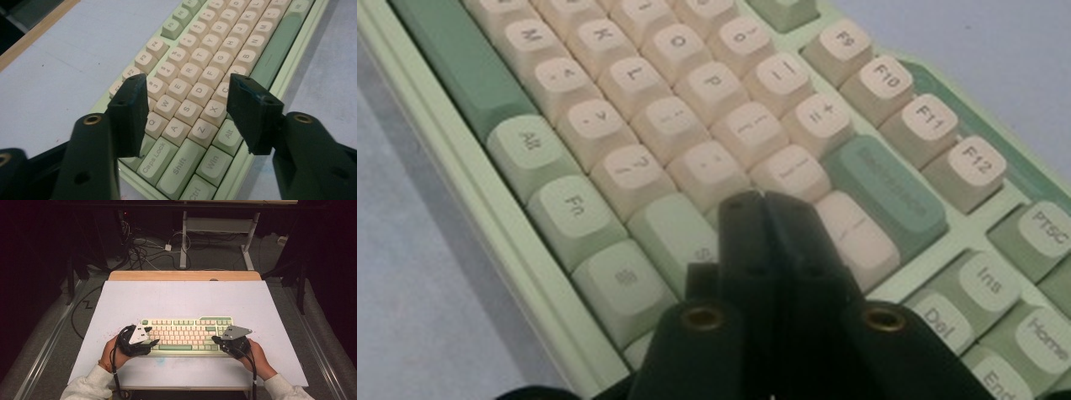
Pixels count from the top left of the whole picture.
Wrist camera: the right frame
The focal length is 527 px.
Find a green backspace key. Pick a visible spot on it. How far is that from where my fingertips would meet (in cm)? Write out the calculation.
Where the fingertips would meet: pixel (761, 252), depth ~ 11.2 cm
Green backspace key: pixel (886, 191), depth ~ 14.5 cm
Ahead = object depth - fingertip depth = 14.5 - 11.2 = 3.3 cm
Right of the fingertips ~ 3.7 cm
Down from the fingertips ~ -1.5 cm
Distance = sqrt(ahead**2 + right**2 + down**2) = sqrt(3.3**2 + 3.7**2 + (-1.5)**2) = 5.2 cm
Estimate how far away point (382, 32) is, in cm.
16.0
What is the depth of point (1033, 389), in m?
0.127
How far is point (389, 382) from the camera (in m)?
0.129
